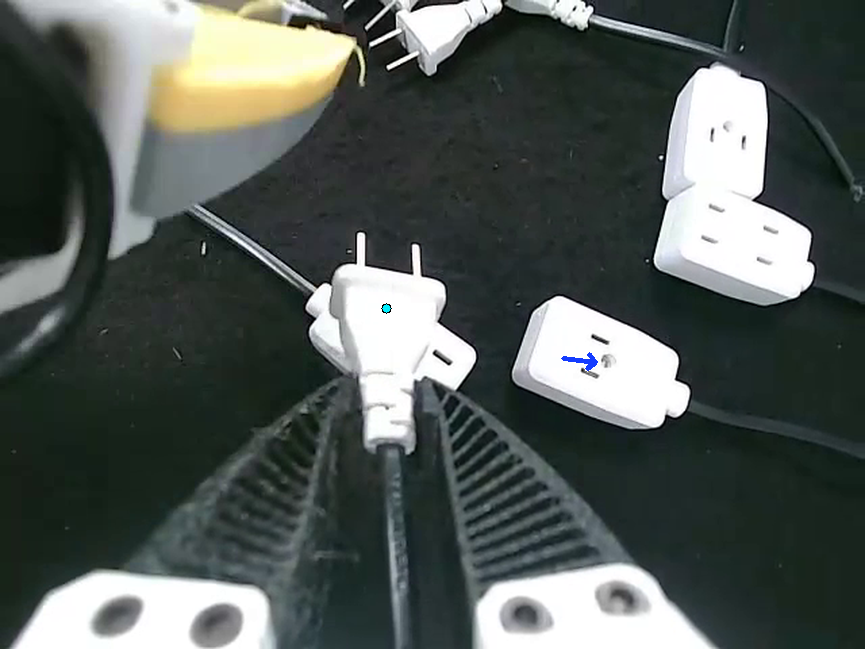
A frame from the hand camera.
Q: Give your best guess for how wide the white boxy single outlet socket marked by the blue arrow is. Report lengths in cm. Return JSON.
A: {"value_cm": 3.2}
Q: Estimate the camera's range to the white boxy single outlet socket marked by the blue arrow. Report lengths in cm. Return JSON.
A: {"value_cm": 19.7}
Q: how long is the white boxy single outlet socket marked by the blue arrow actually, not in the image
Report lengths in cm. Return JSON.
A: {"value_cm": 5.8}
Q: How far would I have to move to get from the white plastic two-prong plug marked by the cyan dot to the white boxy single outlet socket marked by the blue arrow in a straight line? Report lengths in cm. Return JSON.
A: {"value_cm": 9.6}
